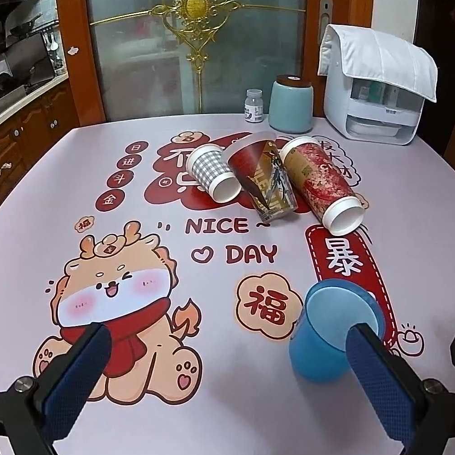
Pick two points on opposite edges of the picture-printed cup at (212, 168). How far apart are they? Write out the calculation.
Actual size ≈ 10.6 cm
Endpoints: (194, 149), (237, 195)
Size in the image = √((237 - 194)² + (195 - 149)²) = 63 px
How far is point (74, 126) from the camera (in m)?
1.838
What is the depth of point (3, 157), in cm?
111.8
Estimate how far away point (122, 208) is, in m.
0.448
